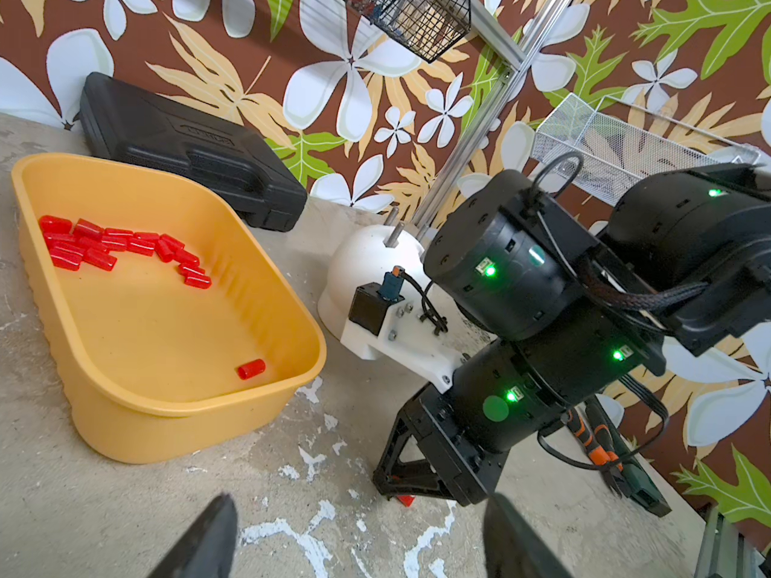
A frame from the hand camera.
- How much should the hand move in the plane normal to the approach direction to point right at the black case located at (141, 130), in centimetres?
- Left by 23.1 cm, then up by 3.5 cm
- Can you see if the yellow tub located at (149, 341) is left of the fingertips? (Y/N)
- Y
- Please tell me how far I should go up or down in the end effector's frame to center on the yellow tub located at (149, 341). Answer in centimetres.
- Down by 8.3 cm
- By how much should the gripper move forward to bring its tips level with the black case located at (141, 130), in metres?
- 0.383 m
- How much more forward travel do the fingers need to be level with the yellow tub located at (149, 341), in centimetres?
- 19.3 cm
